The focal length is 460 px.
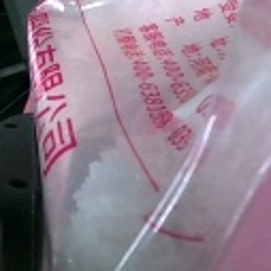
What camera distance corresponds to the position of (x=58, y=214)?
85 mm

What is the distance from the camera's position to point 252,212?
0.066 m

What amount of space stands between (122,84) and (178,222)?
3.8 cm

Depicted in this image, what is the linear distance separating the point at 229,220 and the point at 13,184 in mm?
48

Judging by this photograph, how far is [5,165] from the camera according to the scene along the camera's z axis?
101 mm

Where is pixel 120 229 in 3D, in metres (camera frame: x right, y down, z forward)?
(-0.003, 0.016, 0.079)

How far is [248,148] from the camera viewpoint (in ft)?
0.225

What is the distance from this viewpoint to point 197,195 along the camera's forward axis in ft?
0.234

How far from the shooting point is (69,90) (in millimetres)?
103

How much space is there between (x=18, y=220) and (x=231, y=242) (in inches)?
1.65

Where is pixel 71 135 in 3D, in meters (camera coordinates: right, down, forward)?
(-0.013, 0.000, 0.093)

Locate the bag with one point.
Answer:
(188, 114)

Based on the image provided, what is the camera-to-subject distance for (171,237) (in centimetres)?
7.2

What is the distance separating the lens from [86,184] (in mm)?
86
